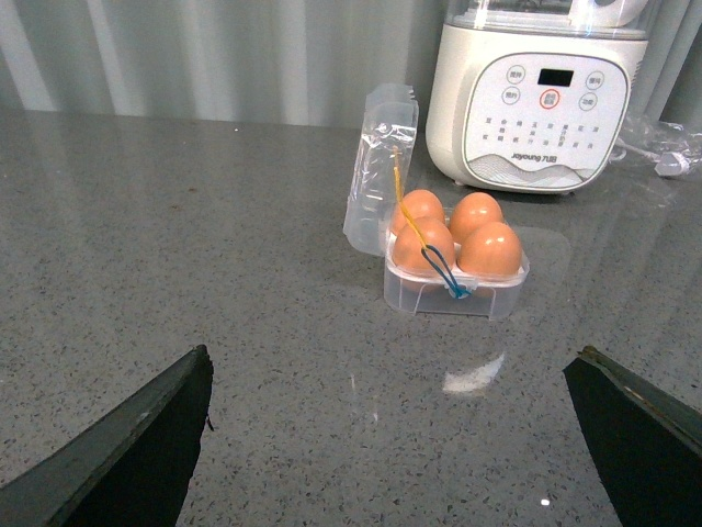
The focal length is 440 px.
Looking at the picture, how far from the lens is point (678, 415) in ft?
0.245

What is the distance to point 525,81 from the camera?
0.416 m

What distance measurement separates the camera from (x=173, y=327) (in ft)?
0.948

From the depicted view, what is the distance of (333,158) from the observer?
23.37 inches

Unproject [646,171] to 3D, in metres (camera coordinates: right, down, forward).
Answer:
(0.411, -0.136, 0.602)

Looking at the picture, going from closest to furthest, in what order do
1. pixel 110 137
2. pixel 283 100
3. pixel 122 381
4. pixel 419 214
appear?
pixel 122 381 → pixel 419 214 → pixel 110 137 → pixel 283 100

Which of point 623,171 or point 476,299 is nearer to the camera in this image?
point 476,299

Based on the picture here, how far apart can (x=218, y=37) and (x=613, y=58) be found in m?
0.544

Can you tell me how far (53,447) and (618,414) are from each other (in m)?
0.242

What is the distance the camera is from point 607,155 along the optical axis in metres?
0.445

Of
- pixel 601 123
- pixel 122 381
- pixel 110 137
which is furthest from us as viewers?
pixel 110 137

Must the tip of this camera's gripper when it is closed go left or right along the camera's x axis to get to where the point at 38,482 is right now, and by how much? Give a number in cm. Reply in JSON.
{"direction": "left", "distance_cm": 5.2}

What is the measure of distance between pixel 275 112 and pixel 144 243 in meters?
0.421

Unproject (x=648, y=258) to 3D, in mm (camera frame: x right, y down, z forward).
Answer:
(274, -11, 399)

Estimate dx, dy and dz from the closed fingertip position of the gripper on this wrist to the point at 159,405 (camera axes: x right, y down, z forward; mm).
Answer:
(-43, 3, -24)

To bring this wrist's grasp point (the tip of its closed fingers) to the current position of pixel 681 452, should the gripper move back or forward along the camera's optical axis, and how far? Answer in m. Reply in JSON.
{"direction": "back", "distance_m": 0.030}

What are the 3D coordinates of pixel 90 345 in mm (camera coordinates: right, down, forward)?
(-163, 47, 272)

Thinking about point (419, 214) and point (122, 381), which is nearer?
point (122, 381)

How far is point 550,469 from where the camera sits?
213 mm

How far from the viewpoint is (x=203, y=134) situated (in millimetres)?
668

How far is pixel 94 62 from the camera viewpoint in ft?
2.286

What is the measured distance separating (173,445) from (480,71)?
43.5 centimetres

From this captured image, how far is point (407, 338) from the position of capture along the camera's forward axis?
0.289 meters

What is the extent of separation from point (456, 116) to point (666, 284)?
0.249 metres

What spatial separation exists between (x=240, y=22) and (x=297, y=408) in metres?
0.628

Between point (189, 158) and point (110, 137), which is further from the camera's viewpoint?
point (110, 137)

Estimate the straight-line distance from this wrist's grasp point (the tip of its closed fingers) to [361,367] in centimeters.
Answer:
16.9
